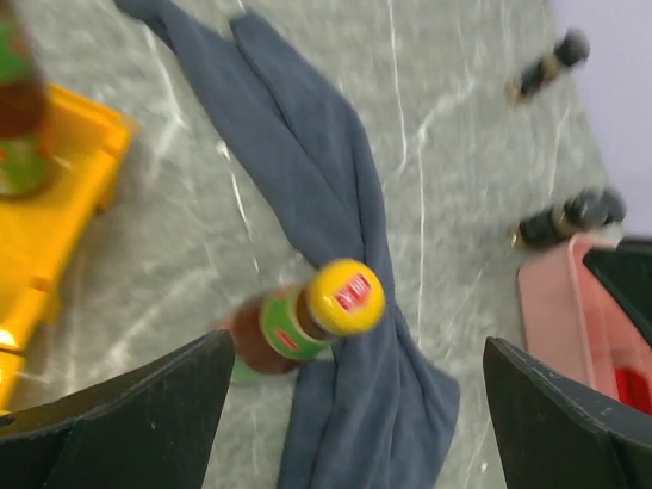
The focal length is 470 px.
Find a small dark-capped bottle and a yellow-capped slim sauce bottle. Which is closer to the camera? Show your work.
Small dark-capped bottle: pixel (594, 209), depth ≈ 48.5 cm
Yellow-capped slim sauce bottle: pixel (280, 328), depth ≈ 23.2 cm
Comparison: 23.2 < 48.5
Closer to the camera: yellow-capped slim sauce bottle
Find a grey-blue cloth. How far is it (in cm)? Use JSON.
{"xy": [373, 416], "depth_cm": 38.6}
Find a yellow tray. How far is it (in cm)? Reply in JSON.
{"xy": [39, 227], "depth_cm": 30.7}
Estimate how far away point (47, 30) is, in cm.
34.3
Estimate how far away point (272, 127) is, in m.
0.402
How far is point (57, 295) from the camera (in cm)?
30.6
